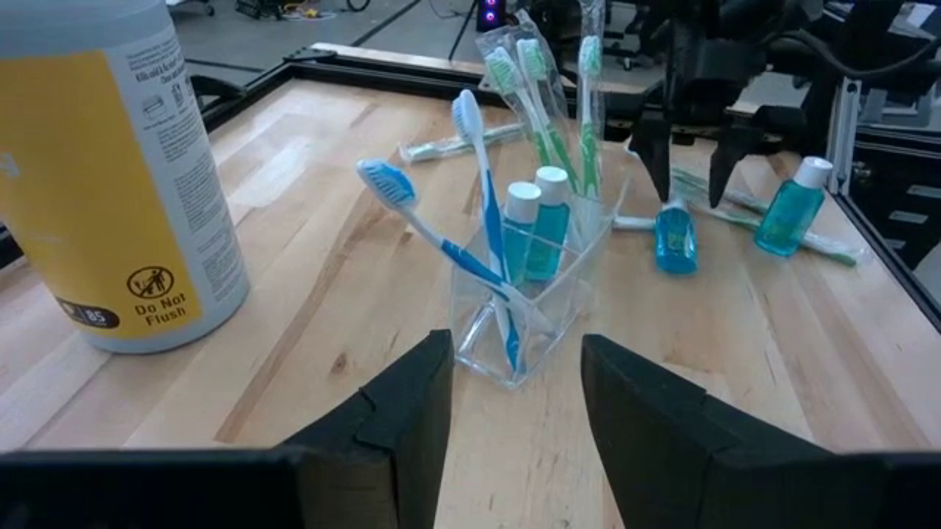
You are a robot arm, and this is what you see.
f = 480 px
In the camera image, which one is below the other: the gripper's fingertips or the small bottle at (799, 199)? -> The gripper's fingertips.
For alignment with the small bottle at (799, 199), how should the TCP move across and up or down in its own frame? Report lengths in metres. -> Right by 0.274 metres; down by 0.028 metres.
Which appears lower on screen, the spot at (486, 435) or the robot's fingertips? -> The spot at (486, 435).
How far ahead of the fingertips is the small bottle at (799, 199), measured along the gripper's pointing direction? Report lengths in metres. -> 0.316 metres.
